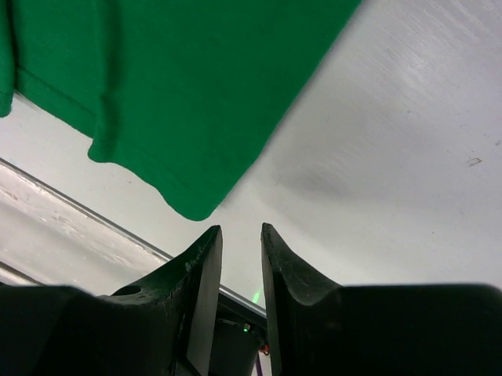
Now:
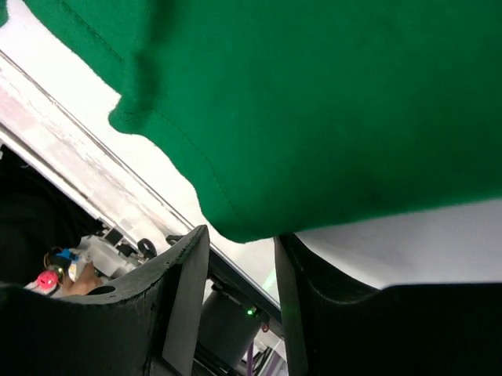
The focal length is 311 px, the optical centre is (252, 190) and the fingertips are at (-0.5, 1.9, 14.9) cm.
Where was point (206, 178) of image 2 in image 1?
[163, 175]
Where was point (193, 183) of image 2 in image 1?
[155, 186]
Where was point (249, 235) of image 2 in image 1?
[207, 206]
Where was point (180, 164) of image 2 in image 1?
[142, 174]
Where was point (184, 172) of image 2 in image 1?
[147, 179]
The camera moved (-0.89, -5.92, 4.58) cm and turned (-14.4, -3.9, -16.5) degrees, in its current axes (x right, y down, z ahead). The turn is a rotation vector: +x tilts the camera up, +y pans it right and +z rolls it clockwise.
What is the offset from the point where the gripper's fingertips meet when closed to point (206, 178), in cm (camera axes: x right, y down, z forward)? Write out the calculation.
In image 1: (163, 175)
Lens distortion: small
Without the rotation = (163, 175) rotated by (14.4, 3.9, 16.5) degrees = (201, 73)
Disparity in y = 73 − 178 = -105 px
Pixels from centre = 73 − 190 = -117 px
Depth = (focal length × move down − pixels from centre × move ahead) / disparity = (311 × (-5.92) − (-117) × 4.58) / (-105) = (-1841.12 − (-535.86)) / (-105) = -1305.26 / (-105) = 12.4 cm
Right of the camera = (x − centre x) × depth / focal length = (206 − 252) × 12.4 / 311 = -1.8 cm
Down from the camera = (y − centre y) × depth / focal length = (178 − 190) × 12.4 / 311 = -0.5 cm
Offset = (right, down, depth) − fingertips = (-1.8, -0.5, 12.4) − (-0.5, 1.9, 14.9) = (-1.3, -2.4, -2.5) cm
If I closed now, would that point be between the fingertips? no
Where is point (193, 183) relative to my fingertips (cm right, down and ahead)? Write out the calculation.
In image 1: (155, 186)
Lens distortion: small
Without the rotation = (155, 186) rotated by (14.4, 3.9, 16.5) degrees = (190, 82)
Disparity in y = 82 − 183 = -101 px
Pixels from centre = 82 − 190 = -108 px
Depth = (focal length × move down − pixels from centre × move ahead) / disparity = (311 × (-5.92) − (-108) × 4.58) / (-101) = (-1841.12 − (-494.64)) / (-101) = -1346.48 / (-101) = 13.3 cm
Right of the camera = (x − centre x) × depth / focal length = (193 − 252) × 13.3 / 311 = -2.5 cm
Down from the camera = (y − centre y) × depth / focal length = (183 − 190) × 13.3 / 311 = -0.3 cm
Offset = (right, down, depth) − fingertips = (-2.5, -0.3, 13.3) − (-0.5, 1.9, 14.9) = (-2.0, -2.2, -1.6) cm
If I closed now, would that point be between the fingertips? no
